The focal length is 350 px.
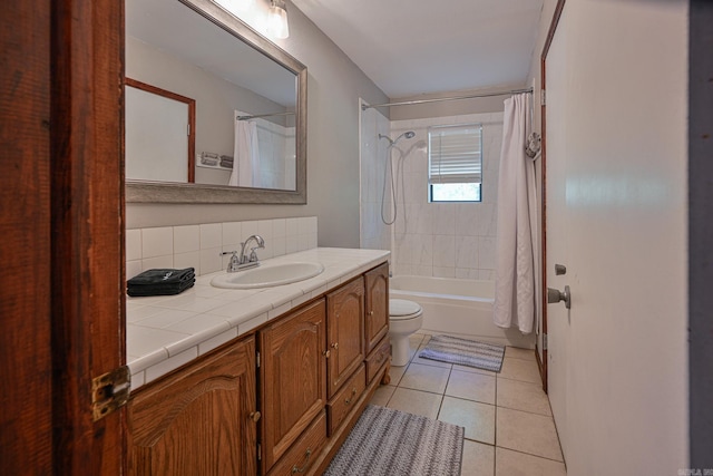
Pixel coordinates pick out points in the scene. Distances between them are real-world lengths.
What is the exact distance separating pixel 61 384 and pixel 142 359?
33 centimetres

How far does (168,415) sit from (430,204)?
11.3 ft

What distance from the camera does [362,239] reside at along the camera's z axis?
3184mm

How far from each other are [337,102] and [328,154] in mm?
446

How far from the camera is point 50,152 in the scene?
37 cm

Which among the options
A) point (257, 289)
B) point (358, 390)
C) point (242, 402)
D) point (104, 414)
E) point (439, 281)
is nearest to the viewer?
point (104, 414)

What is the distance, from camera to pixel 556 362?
1774 millimetres

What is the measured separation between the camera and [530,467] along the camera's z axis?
1.56 metres

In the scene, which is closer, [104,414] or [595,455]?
[104,414]

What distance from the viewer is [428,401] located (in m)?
2.10

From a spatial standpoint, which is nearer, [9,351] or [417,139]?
[9,351]

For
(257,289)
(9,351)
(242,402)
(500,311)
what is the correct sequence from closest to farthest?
1. (9,351)
2. (242,402)
3. (257,289)
4. (500,311)

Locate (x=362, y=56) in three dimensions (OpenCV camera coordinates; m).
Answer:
(0.05, -1.48, 2.85)

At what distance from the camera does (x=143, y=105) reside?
1.29 m

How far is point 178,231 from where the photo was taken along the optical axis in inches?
56.0

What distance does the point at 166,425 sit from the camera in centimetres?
76

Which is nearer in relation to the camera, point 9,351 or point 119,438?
point 9,351

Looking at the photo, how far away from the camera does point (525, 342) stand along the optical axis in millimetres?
2861

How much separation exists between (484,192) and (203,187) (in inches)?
116

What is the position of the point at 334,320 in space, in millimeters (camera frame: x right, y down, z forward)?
(-93, 352, 1491)

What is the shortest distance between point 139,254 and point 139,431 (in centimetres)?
75

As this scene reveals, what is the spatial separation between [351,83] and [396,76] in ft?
1.94

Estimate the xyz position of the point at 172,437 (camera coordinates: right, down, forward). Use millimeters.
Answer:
(-407, 440, 771)
